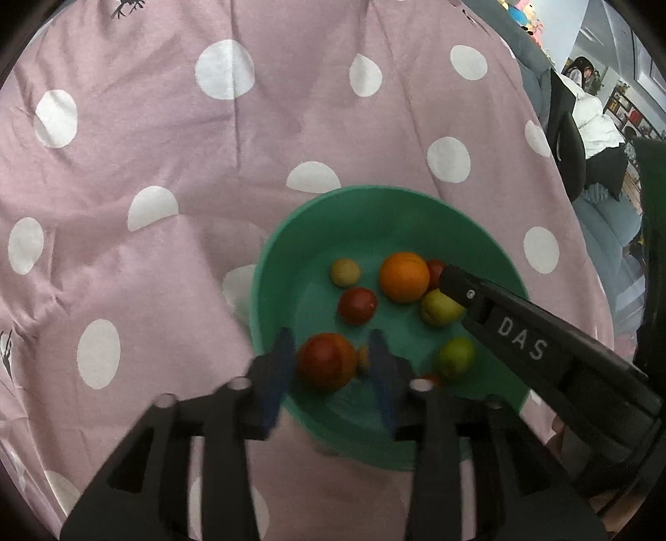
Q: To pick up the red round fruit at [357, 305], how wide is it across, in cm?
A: roughly 2.8 cm
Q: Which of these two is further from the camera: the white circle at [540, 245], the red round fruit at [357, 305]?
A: the white circle
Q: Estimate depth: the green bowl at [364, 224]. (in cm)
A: roughly 21.9 cm
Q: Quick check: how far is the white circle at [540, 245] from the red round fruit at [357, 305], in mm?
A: roughly 304 mm
